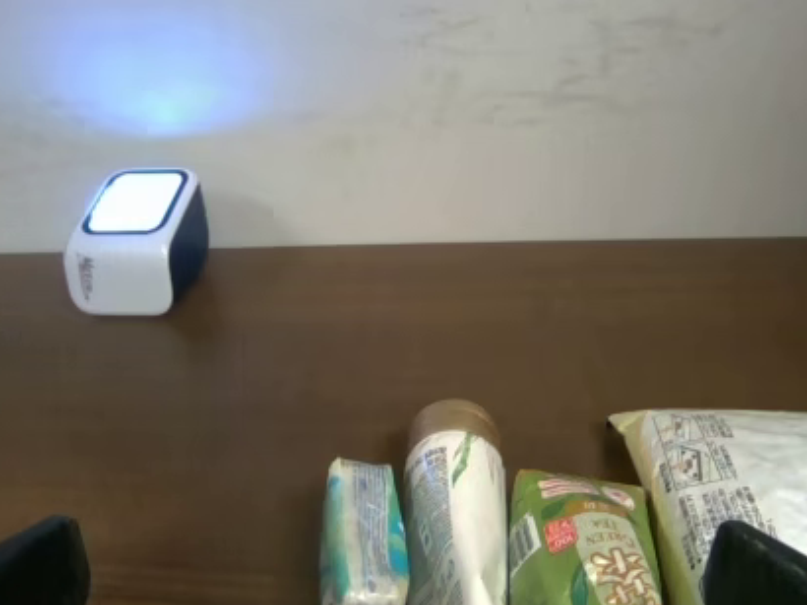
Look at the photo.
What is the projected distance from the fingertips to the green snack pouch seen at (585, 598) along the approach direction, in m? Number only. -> 0.097
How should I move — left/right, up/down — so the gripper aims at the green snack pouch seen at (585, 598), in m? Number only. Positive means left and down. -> -0.069, 0.118
